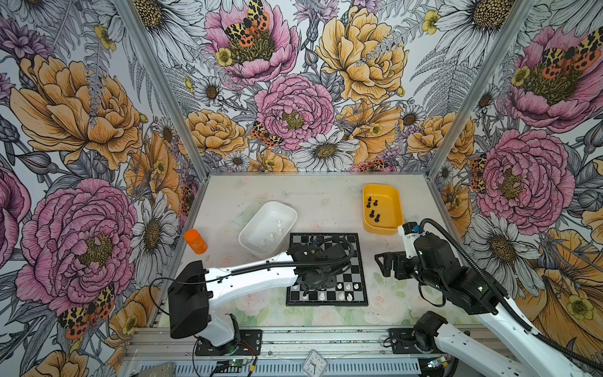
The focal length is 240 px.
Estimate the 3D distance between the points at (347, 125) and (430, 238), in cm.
68.6
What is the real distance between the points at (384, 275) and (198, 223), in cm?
81.7
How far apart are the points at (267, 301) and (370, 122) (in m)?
0.85
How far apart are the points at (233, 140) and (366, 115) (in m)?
0.62
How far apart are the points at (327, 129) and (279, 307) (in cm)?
76.1
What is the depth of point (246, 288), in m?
0.46
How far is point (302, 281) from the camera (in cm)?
53.5
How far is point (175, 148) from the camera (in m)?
1.03
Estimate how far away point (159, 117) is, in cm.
92.1
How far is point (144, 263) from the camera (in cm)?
82.3
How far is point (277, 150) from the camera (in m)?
1.18
